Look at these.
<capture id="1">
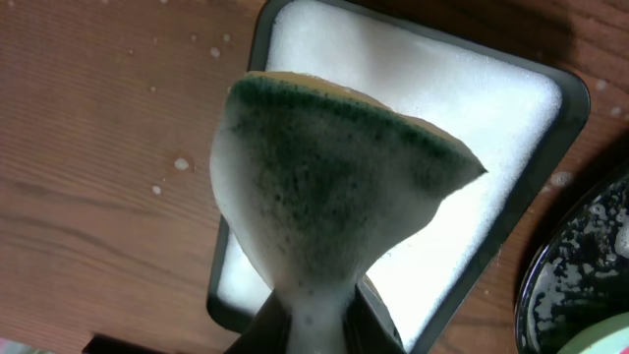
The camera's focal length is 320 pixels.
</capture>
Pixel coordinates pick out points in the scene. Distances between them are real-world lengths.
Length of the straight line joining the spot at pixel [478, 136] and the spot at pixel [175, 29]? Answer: Looks like 22 centimeters.
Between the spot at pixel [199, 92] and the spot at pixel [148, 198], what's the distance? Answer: Around 11 centimeters.
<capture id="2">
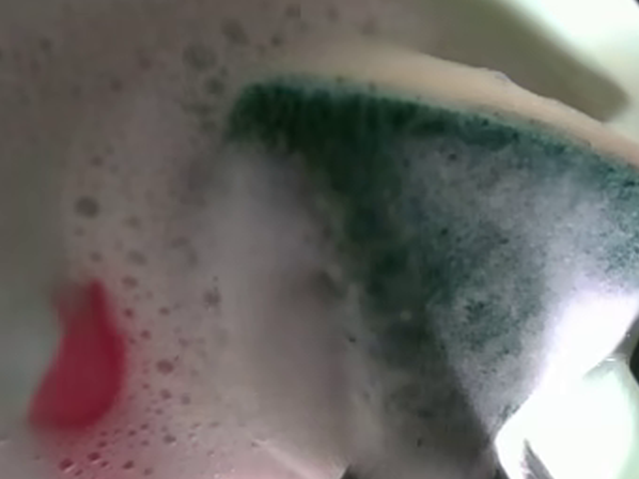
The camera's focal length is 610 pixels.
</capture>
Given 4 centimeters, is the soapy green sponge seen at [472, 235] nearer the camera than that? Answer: no
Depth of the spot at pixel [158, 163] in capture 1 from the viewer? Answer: 27 centimeters from the camera.
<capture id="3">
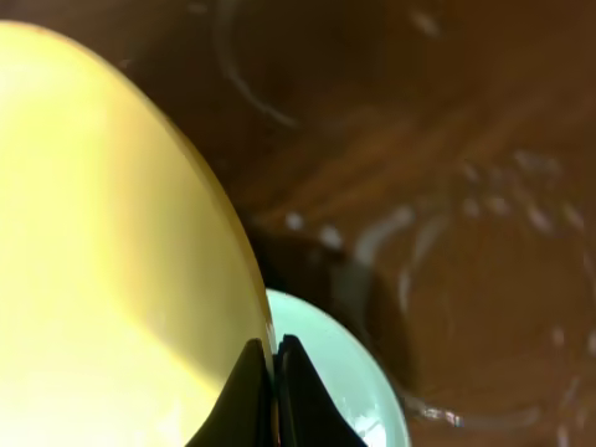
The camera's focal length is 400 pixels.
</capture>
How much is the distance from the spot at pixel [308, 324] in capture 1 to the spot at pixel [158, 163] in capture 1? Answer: It's about 24 centimeters.
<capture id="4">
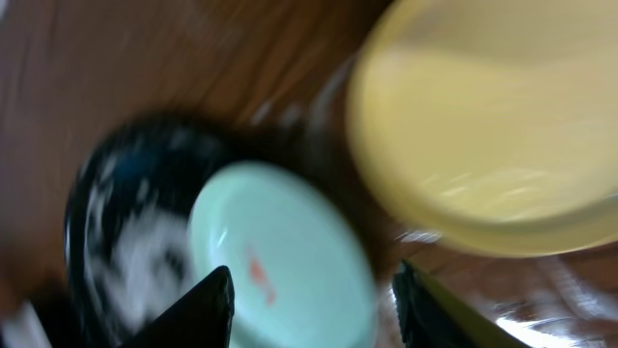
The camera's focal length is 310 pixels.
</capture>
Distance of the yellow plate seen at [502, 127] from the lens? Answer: The yellow plate seen at [502, 127] sits about 20 centimeters away.
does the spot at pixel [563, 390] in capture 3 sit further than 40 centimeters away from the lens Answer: no
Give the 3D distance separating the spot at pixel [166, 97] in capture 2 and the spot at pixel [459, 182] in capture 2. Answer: Straight line: 4 centimeters.
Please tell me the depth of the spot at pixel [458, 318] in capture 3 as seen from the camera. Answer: I'd say 28 centimeters.
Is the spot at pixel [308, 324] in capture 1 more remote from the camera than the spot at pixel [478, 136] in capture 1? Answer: no
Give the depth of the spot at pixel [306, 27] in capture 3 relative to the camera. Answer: 30 centimeters.
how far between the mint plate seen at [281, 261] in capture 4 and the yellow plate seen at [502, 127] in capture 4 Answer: It comes to 19 centimeters.
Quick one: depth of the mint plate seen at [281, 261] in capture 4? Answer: Somewhere near 27 centimeters.
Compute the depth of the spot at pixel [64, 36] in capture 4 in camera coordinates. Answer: 37 centimeters from the camera.
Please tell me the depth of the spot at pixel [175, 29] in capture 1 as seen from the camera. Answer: About 22 centimeters.
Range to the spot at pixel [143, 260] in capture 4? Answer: Somewhere near 36 centimeters.
